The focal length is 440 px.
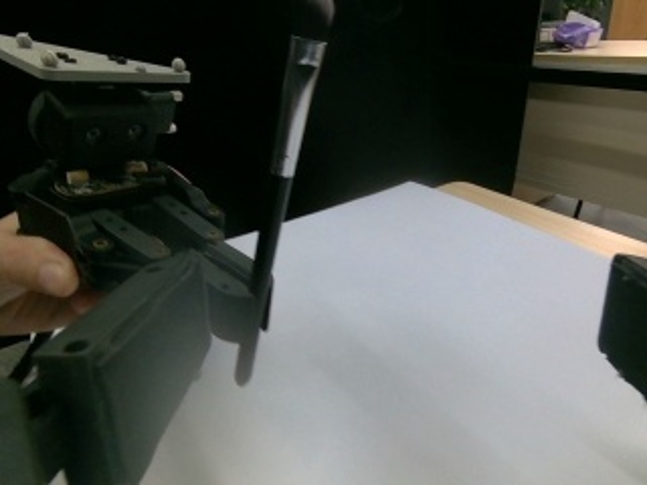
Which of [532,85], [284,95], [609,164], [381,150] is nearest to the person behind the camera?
[284,95]

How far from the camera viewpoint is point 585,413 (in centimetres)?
26.4

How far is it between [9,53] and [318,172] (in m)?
0.89

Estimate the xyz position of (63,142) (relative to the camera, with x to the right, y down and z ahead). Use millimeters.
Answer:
(-110, -43, 196)

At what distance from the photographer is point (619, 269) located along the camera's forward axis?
0.08m

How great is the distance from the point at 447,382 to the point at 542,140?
1559 mm

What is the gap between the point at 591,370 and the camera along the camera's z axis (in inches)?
11.57

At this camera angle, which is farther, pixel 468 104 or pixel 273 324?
pixel 468 104

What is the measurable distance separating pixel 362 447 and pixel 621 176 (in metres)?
1.52

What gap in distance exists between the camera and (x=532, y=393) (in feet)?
0.93

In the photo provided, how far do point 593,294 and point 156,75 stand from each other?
37.5 centimetres

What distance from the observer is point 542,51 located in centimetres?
156.4

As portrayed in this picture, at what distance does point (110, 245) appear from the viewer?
0.597 ft

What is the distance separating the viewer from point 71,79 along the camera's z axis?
0.594ft

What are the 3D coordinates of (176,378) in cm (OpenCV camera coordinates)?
(-2.5, 2.4, 7.9)

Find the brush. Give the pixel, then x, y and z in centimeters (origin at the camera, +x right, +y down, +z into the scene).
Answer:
(280,190), at (-1.3, -1.6, 14.2)

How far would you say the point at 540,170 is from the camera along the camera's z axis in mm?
1636

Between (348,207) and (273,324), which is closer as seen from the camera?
(273,324)
